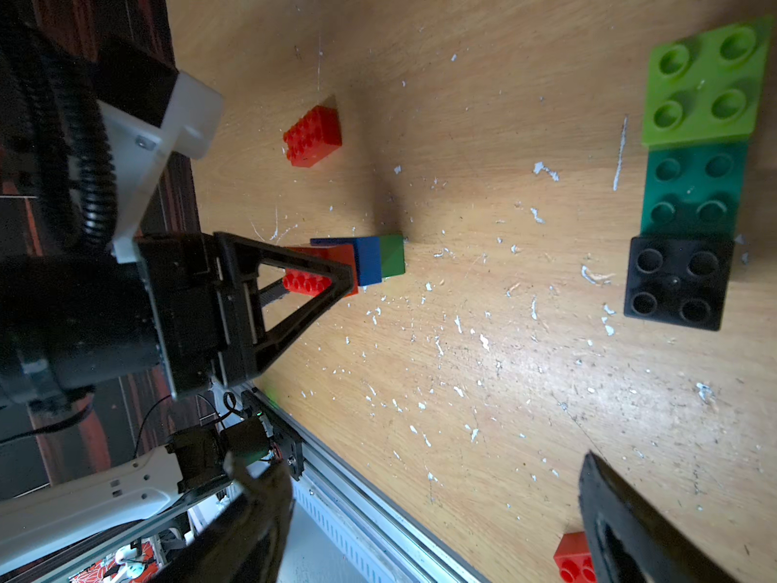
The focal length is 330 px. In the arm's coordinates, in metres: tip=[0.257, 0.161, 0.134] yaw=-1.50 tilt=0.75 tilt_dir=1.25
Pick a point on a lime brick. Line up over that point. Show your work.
Lime brick: pixel (704, 86)
Where the gripper would land: (574, 347)
Error right in the image: about 0.046 m
Error up in the image: about 0.109 m
Image right, in the arm's axes = (cos(yaw), sin(yaw)) = (cos(-1.50), sin(-1.50)) = (0.071, -0.997)
Image up, in the arm's axes = (-sin(yaw), cos(yaw)) = (0.997, 0.071)
Move = error right * image right + error up * image up = 0.046 * (0.071, -0.997) + 0.109 * (0.997, 0.071) = (0.112, -0.038) m
Target = tip + move = (0.257, 0.161) + (0.112, -0.038) = (0.369, 0.123) m
Length of the move = sqrt(0.112^2 + (-0.038)^2) = 0.118 m
Lined up before moving (within 0.02 m)? 0.118 >= 0.02, so no
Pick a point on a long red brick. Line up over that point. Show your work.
Long red brick: pixel (313, 132)
Where the gripper would land: (574, 347)
Error right in the image: about -0.234 m
Error up in the image: about 0.141 m
Image right, in the arm's axes = (cos(yaw), sin(yaw)) = (cos(-1.50), sin(-1.50)) = (0.071, -0.997)
Image up, in the arm's axes = (-sin(yaw), cos(yaw)) = (0.997, 0.071)
Move = error right * image right + error up * image up = -0.234 * (0.071, -0.997) + 0.141 * (0.997, 0.071) = (0.124, 0.243) m
Target = tip + move = (0.257, 0.161) + (0.124, 0.243) = (0.381, 0.404) m
Length of the move = sqrt(0.124^2 + 0.243^2) = 0.273 m
Lined up before moving (within 0.02 m)? 0.273 >= 0.02, so no
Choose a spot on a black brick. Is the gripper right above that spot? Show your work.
Black brick: pixel (678, 282)
Where the gripper would land: (574, 347)
Error right in the image: about 0.046 m
Error up in the image: about 0.047 m
Image right, in the arm's axes = (cos(yaw), sin(yaw)) = (cos(-1.50), sin(-1.50)) = (0.071, -0.997)
Image up, in the arm's axes = (-sin(yaw), cos(yaw)) = (0.997, 0.071)
Move = error right * image right + error up * image up = 0.046 * (0.071, -0.997) + 0.047 * (0.997, 0.071) = (0.050, -0.043) m
Target = tip + move = (0.257, 0.161) + (0.050, -0.043) = (0.307, 0.118) m
Length of the move = sqrt(0.050^2 + (-0.043)^2) = 0.066 m
Lined up (within 0.02 m)? 0.066 >= 0.02, so no
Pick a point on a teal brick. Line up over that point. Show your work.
Teal brick: pixel (692, 190)
Where the gripper would land: (574, 347)
Error right in the image: about 0.046 m
Error up in the image: about 0.079 m
Image right, in the arm's axes = (cos(yaw), sin(yaw)) = (cos(-1.50), sin(-1.50)) = (0.071, -0.997)
Image up, in the arm's axes = (-sin(yaw), cos(yaw)) = (0.997, 0.071)
Move = error right * image right + error up * image up = 0.046 * (0.071, -0.997) + 0.079 * (0.997, 0.071) = (0.082, -0.040) m
Target = tip + move = (0.257, 0.161) + (0.082, -0.040) = (0.339, 0.121) m
Length of the move = sqrt(0.082^2 + (-0.040)^2) = 0.091 m
Lined up before moving (within 0.02 m)? 0.091 >= 0.02, so no
